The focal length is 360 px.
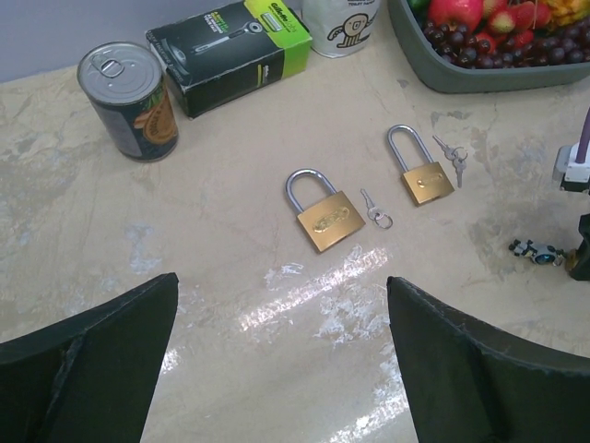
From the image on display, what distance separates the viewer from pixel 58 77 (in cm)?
44.4

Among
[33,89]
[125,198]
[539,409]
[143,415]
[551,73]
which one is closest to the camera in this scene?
[539,409]

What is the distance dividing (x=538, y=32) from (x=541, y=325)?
1.491 ft

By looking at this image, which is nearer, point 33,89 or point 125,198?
point 125,198

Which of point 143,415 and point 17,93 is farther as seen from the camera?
point 17,93

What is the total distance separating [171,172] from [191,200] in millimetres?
44

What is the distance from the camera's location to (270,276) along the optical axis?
1.307 ft

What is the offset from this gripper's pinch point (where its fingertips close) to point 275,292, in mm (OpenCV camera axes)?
(-20, 49, 245)

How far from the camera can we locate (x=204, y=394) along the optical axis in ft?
1.142

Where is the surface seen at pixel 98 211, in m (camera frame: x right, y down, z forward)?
(-0.224, -0.014, 0.394)

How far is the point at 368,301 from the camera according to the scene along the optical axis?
40.5 centimetres

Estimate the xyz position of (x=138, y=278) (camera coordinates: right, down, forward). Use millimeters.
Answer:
(-171, 57, 376)

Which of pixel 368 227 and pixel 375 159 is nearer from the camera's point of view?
pixel 368 227

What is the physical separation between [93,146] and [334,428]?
41.0 cm

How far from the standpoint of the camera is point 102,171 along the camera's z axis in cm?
41.1

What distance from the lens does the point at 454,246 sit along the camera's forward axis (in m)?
0.446

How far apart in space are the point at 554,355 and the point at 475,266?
1.326 feet

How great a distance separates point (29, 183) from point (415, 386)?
449 mm

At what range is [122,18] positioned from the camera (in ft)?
1.425

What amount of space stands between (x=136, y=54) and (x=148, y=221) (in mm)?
170

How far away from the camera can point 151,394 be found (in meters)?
0.122

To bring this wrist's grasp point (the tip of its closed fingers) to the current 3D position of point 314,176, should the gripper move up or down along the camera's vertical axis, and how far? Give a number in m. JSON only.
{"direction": "up", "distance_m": 0.084}

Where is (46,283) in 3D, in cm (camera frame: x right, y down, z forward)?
(-25.8, 6.0, 36.1)

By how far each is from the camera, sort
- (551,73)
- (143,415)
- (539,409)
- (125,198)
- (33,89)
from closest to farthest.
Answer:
(539,409) → (143,415) → (125,198) → (33,89) → (551,73)

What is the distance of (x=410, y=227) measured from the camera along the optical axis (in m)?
0.446

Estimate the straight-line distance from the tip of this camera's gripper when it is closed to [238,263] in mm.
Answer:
258

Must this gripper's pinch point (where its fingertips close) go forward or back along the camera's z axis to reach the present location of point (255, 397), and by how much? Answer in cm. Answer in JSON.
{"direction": "forward", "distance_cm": 20.6}
